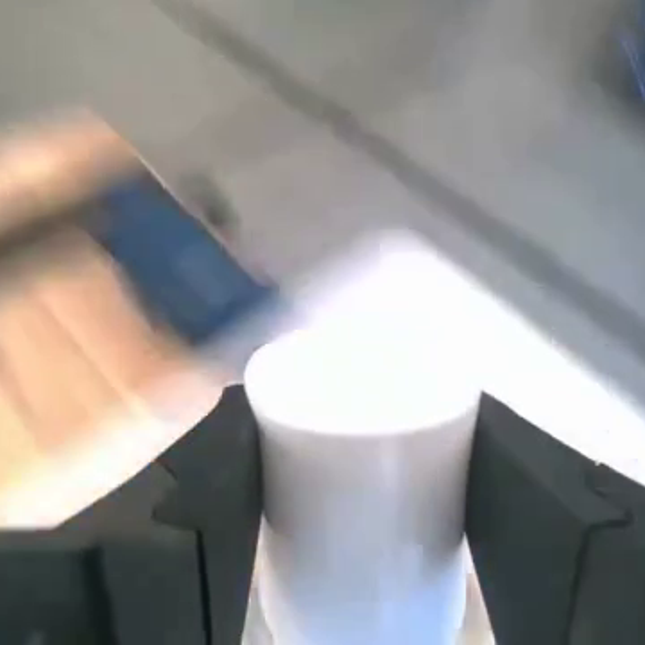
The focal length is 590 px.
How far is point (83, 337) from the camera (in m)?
0.56
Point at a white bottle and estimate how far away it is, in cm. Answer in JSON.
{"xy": [361, 455], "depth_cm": 8.0}
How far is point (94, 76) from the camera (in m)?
2.20
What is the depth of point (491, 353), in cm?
38.4
